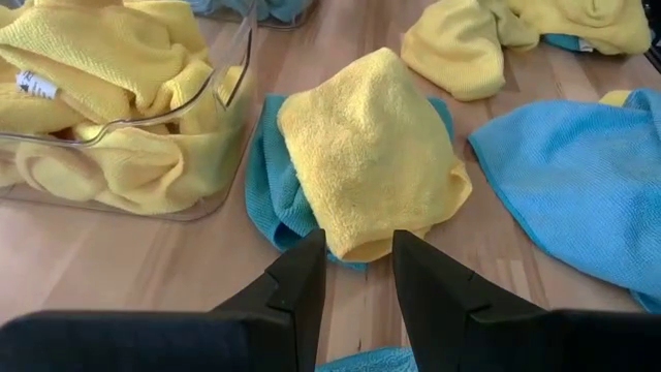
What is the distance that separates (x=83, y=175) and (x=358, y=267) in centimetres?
19.0

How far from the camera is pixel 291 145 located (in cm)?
22.9

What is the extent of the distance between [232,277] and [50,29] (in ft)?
0.58

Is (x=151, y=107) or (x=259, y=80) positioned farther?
(x=259, y=80)

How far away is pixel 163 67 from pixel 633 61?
534 millimetres

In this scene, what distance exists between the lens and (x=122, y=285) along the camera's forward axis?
0.704ft

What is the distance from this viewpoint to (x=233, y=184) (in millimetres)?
268

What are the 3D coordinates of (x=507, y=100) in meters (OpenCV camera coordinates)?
(0.187, -0.096, 0.356)

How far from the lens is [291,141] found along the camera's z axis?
23.0 centimetres

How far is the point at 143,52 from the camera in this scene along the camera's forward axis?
21.8 cm

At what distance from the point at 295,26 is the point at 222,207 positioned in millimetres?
285

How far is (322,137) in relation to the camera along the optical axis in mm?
224

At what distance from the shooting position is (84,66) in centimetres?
19.4

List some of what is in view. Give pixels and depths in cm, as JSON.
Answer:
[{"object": "yellow towel", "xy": [368, 155], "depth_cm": 22.4}, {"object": "small white tag", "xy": [29, 85], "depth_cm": 18.0}]

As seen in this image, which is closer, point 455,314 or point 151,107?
point 455,314

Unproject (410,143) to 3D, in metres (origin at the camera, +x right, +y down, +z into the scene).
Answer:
(0.058, -0.035, 0.249)

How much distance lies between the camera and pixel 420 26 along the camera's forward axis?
40.0 cm

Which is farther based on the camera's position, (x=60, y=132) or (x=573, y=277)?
(x=573, y=277)
